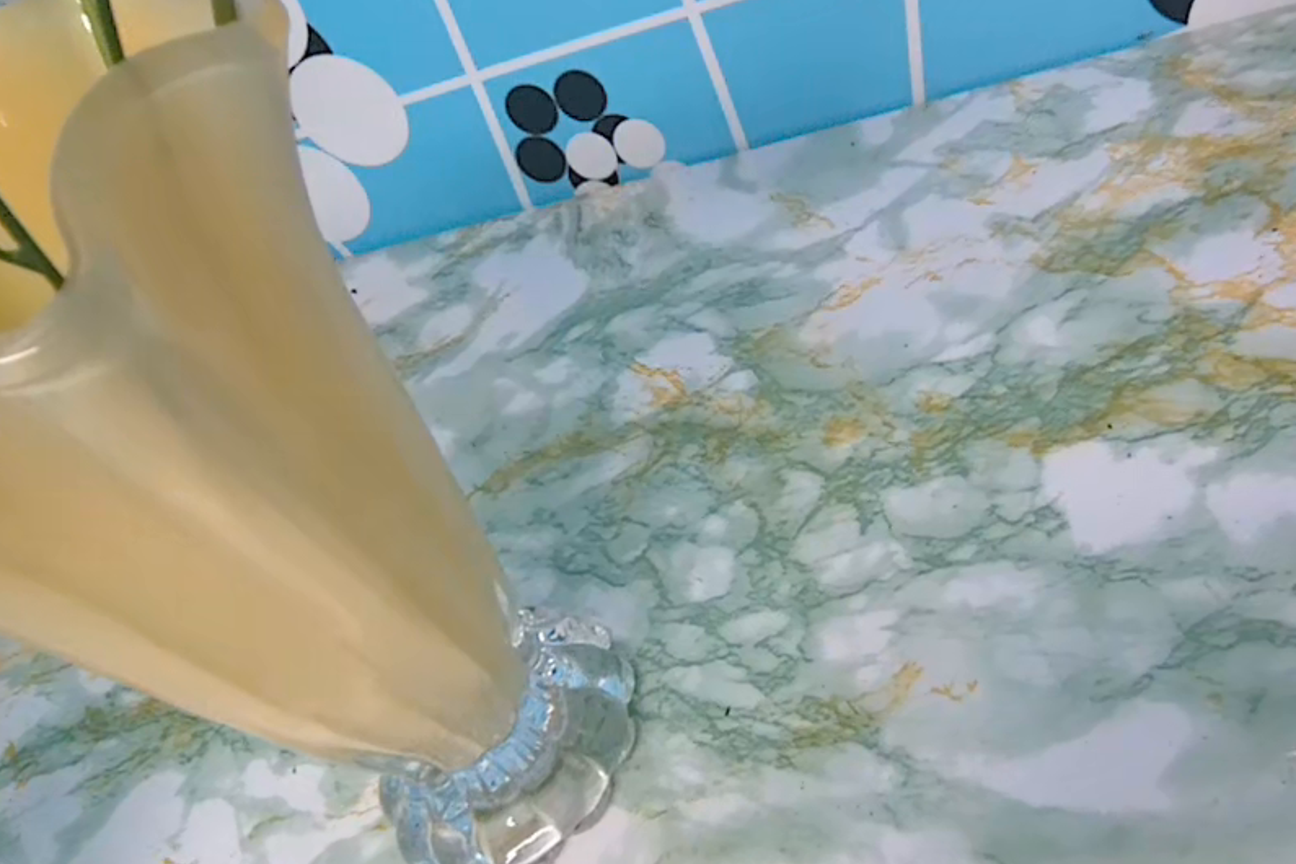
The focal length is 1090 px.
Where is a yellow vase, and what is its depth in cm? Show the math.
Location: (136, 473)
Endpoints: (63, 656), (277, 2)
Size in the image = √((277 − 63)² + (656 − 2)²) = 688 px
Real size ≈ 12.7 cm
Depth = focal length × real size / size in the image = 1090 × 12.7 / 688 = 20.1 cm
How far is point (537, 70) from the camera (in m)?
0.507
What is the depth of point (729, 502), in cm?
40.0
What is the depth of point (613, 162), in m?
0.542
